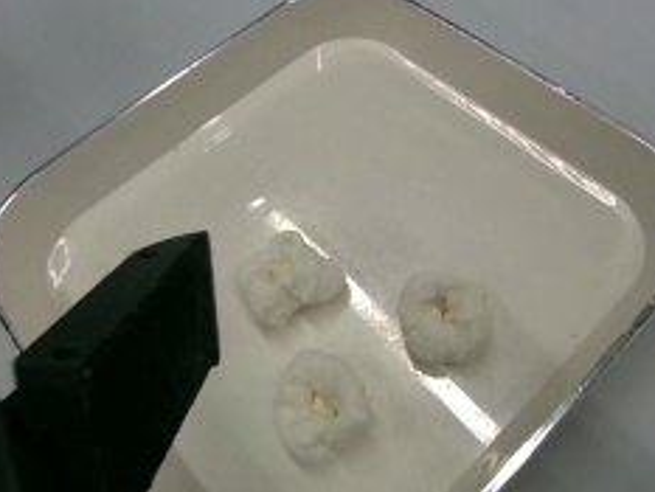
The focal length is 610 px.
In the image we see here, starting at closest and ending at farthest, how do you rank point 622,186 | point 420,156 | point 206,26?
point 622,186 < point 420,156 < point 206,26

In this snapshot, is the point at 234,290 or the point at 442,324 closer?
the point at 442,324

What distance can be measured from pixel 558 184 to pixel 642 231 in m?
0.03

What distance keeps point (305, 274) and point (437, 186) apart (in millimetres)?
49

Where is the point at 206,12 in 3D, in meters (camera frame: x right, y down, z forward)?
(-0.047, -0.092, 0.242)

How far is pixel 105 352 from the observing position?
68 mm

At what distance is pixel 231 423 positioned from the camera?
0.505ft

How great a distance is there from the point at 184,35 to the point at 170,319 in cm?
18.1

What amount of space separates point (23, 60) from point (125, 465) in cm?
22.0

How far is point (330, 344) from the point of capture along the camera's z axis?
159 mm

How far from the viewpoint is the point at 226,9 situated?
241 mm

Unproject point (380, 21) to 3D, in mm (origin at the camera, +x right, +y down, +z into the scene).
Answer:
(19, -77, 206)

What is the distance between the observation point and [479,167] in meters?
0.18

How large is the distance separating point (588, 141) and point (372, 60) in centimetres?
8.1

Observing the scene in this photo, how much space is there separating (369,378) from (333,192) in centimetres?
5.9

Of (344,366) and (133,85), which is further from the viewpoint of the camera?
(133,85)

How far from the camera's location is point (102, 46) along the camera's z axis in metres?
0.24

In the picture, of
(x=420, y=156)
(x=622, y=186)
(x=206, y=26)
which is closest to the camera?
(x=622, y=186)

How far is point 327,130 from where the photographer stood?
19.7 centimetres

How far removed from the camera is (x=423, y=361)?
0.497 ft

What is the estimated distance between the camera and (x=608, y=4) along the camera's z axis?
0.20 metres

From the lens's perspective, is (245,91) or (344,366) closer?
(344,366)

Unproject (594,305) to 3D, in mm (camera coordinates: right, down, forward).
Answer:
(68, 15, 149)
